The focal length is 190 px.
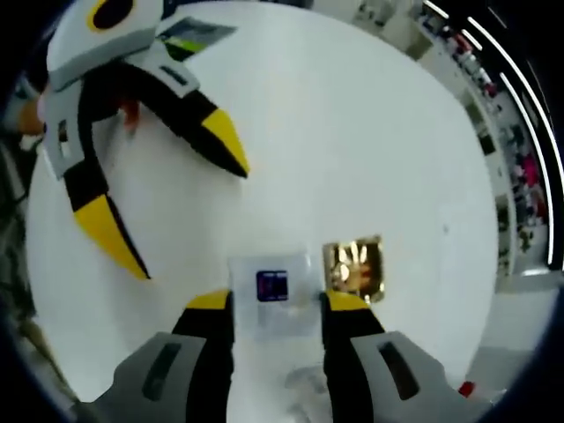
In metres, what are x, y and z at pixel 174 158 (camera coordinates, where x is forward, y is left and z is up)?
(0.130, 0.084, 0.042)

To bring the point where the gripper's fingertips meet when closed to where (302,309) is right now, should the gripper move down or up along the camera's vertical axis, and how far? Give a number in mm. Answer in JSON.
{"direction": "down", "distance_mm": 23}

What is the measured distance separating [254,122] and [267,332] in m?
0.176

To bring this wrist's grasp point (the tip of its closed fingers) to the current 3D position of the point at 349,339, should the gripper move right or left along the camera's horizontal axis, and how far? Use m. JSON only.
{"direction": "right", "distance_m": 0.018}

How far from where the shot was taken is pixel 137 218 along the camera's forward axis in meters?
0.116

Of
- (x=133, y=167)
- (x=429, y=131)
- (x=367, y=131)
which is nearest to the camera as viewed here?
(x=133, y=167)

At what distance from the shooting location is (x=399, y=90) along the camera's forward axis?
0.225 metres

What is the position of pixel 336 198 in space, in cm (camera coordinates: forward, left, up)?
(15.6, -4.8, 1.1)

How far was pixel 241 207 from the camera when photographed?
137 mm

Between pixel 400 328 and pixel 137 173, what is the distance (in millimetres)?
311

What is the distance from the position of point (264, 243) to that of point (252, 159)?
6.6cm

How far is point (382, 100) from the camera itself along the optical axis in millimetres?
202

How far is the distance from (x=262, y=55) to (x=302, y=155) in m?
0.147

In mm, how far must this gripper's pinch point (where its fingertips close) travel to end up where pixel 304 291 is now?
15

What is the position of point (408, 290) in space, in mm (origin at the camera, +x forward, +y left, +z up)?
(162, -146, -90)

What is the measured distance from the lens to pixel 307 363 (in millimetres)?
127

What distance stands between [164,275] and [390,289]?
0.207 m

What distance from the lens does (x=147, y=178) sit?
0.400 feet

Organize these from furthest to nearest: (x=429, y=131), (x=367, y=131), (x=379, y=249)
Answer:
(x=429, y=131)
(x=367, y=131)
(x=379, y=249)

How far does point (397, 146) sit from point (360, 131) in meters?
0.061

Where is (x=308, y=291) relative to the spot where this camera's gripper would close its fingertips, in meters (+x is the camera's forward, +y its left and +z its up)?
(0.010, -0.012, -0.008)

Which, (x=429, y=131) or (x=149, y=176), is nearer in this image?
(x=149, y=176)

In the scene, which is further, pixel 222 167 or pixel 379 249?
pixel 379 249

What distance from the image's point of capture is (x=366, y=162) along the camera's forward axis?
0.171m

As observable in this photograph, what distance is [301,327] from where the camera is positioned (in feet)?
0.432

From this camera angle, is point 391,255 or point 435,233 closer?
point 391,255

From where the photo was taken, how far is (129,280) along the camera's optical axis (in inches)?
4.18
